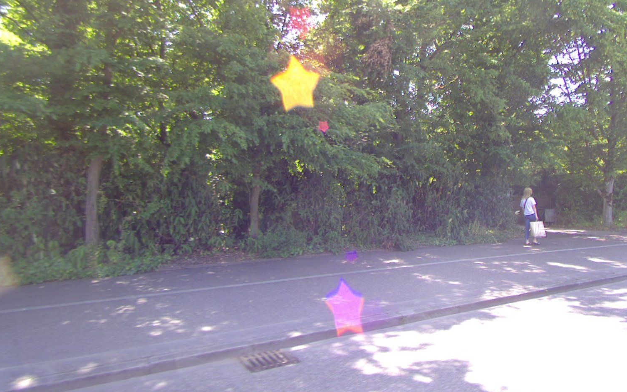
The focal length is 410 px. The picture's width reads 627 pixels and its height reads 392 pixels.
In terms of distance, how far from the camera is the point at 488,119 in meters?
15.0

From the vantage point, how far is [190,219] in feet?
29.3

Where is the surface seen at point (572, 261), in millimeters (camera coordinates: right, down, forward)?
(5673, 1384, 8750)

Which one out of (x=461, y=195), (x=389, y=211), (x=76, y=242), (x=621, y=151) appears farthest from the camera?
(x=621, y=151)

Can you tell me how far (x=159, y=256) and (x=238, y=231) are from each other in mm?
3148

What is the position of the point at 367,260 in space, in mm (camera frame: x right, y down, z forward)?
(1217, 1381, 9250)

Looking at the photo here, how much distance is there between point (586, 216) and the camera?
18452mm

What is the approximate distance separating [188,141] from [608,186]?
17865mm

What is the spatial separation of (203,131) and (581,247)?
10.1 m

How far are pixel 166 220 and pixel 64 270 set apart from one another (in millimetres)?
2075

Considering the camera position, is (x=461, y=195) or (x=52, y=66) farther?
(x=461, y=195)

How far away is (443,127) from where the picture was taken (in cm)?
1626

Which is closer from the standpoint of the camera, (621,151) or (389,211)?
(389,211)

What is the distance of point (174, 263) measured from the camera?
8477 millimetres

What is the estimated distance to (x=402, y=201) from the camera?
1217cm

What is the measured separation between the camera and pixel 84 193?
333 inches

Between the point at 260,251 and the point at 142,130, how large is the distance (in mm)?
3550

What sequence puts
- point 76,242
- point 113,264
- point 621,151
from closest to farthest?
point 113,264 < point 76,242 < point 621,151

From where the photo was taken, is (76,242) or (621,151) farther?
(621,151)

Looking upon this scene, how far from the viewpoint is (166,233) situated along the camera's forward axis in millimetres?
9136

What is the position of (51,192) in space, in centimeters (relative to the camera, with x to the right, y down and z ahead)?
(-530, -8, 870)

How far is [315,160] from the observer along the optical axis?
8.44 meters

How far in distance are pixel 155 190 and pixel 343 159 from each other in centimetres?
429
